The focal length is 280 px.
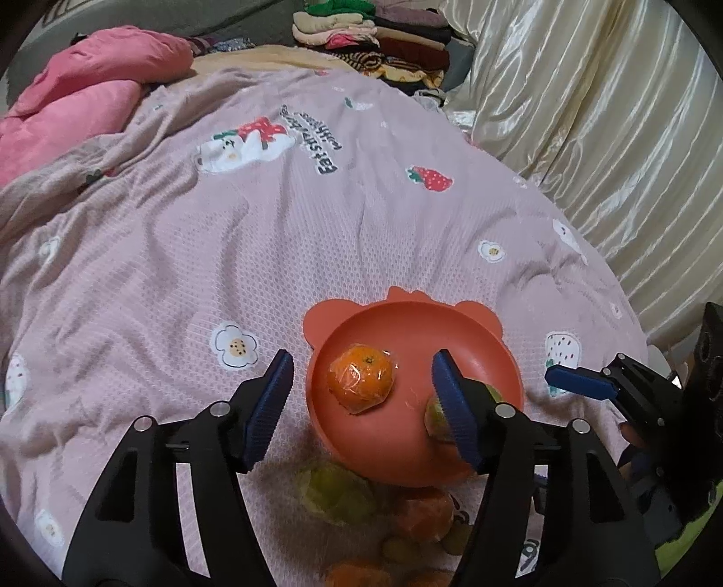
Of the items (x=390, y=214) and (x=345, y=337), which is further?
(x=390, y=214)

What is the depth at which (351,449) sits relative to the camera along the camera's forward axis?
145 mm

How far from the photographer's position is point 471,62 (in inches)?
45.54

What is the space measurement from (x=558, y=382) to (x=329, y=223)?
233 mm

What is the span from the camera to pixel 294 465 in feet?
0.454

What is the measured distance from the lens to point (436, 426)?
0.154 metres

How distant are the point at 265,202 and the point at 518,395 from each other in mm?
274

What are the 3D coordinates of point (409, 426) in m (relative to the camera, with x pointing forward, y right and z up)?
(0.172, 0.033, -0.094)

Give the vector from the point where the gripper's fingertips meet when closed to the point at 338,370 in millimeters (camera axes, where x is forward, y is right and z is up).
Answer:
(26, -13, -12)

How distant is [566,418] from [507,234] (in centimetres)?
21.8

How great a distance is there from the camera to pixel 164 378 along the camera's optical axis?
0.440 ft

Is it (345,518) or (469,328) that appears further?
(469,328)

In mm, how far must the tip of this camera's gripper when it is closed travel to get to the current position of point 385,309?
76

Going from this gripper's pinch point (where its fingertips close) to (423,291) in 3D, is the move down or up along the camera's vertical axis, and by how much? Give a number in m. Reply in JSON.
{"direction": "up", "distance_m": 0.032}

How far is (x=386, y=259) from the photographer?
24.4 cm

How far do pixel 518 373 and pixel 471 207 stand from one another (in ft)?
0.697

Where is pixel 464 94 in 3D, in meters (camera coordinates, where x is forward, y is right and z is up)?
(1.209, 0.584, 1.099)

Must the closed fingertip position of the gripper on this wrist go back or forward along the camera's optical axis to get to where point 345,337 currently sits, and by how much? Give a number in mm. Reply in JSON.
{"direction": "forward", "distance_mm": 55}

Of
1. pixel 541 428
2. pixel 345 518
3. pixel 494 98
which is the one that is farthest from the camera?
pixel 494 98

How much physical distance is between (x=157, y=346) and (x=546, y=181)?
5.488 feet

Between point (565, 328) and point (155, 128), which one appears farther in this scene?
point (155, 128)

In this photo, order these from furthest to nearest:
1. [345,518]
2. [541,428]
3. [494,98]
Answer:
[494,98]
[345,518]
[541,428]

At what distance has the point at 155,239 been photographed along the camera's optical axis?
18.7 cm

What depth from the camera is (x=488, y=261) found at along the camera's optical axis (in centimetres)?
26.5

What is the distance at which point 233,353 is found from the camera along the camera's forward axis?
0.526ft

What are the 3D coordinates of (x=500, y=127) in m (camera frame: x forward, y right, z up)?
(1.092, 0.701, 0.812)

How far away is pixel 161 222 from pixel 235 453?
0.231 meters
